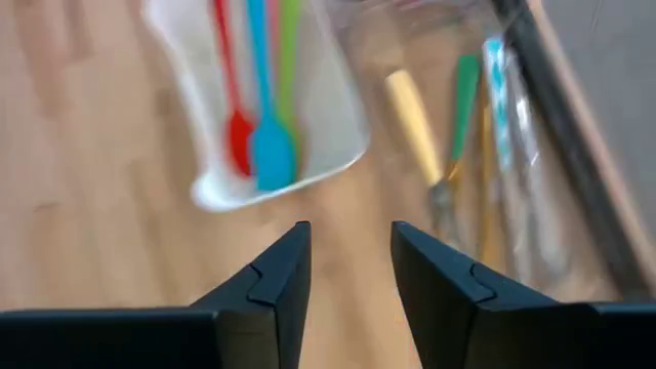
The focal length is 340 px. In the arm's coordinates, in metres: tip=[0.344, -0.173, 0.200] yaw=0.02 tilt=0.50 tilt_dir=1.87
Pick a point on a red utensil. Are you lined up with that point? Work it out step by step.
Red utensil: pixel (240, 124)
Where the gripper would land: (370, 227)
Error right in the picture ≈ -0.117 m
Error up in the picture ≈ 0.093 m
Picture right, in the arm's axes = (cos(yaw), sin(yaw)) = (cos(0.02), sin(0.02)) = (1.000, 0.020)
Picture up, in the arm's axes = (-sin(yaw), cos(yaw)) = (-0.020, 1.000)
Move = error right * picture right + error up * picture up = -0.117 * (1.000, 0.020) + 0.093 * (-0.020, 1.000) = (-0.119, 0.091) m
New position = tip + move = (0.344, -0.173) + (-0.119, 0.091) = (0.225, -0.082) m
Distance to move = sqrt((-0.119)^2 + 0.091^2) = 0.150 m
Lined up (within 0.02 m)? 0.150 >= 0.02, so no
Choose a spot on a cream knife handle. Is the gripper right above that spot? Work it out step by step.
Cream knife handle: pixel (400, 83)
Where the gripper would land: (370, 227)
Error right in the picture ≈ 0.030 m
Error up in the picture ≈ 0.138 m
Picture right, in the arm's axes = (cos(yaw), sin(yaw)) = (cos(0.02), sin(0.02)) = (1.000, 0.020)
Picture up, in the arm's axes = (-sin(yaw), cos(yaw)) = (-0.020, 1.000)
Move = error right * picture right + error up * picture up = 0.030 * (1.000, 0.020) + 0.138 * (-0.020, 1.000) = (0.027, 0.139) m
New position = tip + move = (0.344, -0.173) + (0.027, 0.139) = (0.371, -0.034) m
Distance to move = sqrt(0.027^2 + 0.139^2) = 0.142 m
Lined up (within 0.02 m)? 0.142 >= 0.02, so no
